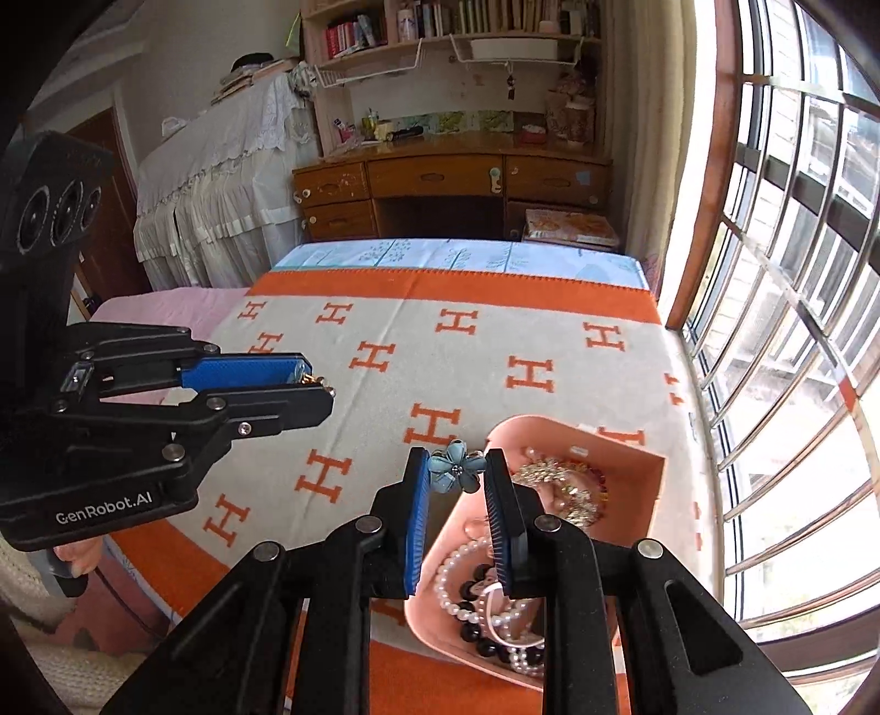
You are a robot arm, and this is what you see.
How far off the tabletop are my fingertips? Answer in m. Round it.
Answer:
0.14 m
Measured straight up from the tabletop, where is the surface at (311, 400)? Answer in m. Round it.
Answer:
0.17 m
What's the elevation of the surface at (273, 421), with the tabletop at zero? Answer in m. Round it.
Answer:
0.17 m
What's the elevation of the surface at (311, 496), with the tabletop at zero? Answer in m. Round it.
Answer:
0.00 m
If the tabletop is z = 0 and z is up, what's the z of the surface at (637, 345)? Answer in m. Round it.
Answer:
0.00 m
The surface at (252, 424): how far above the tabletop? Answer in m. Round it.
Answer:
0.18 m
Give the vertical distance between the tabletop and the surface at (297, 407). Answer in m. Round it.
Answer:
0.17 m
